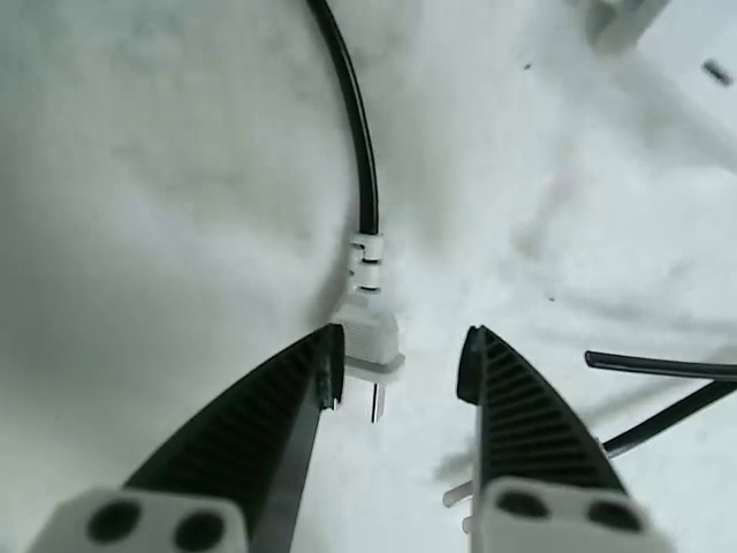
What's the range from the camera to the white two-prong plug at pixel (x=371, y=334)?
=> 13.6 cm
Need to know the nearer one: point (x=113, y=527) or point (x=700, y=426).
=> point (x=113, y=527)
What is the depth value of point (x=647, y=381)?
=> 15.9 cm
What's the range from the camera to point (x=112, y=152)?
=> 13.2 cm
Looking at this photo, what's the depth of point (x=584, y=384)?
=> 15.9 cm
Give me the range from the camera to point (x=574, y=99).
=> 12.5 cm
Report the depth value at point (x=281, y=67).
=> 12.3 cm
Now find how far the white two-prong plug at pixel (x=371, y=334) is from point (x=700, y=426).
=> 11.4 cm
